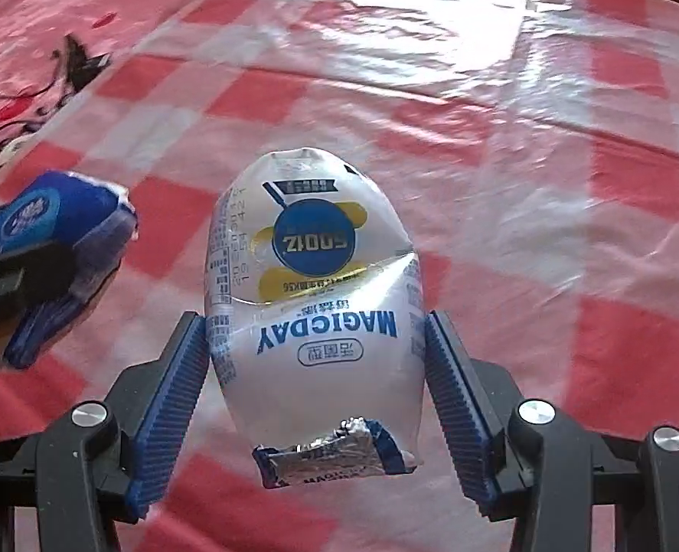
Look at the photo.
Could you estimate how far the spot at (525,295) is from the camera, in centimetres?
about 17.9 cm

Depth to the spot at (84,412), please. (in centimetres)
about 7.6 cm

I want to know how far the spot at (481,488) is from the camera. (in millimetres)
about 73 mm

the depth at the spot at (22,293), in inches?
about 4.5 in

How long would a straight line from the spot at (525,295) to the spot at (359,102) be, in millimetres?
about 149 mm

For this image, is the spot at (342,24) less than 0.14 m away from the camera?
no

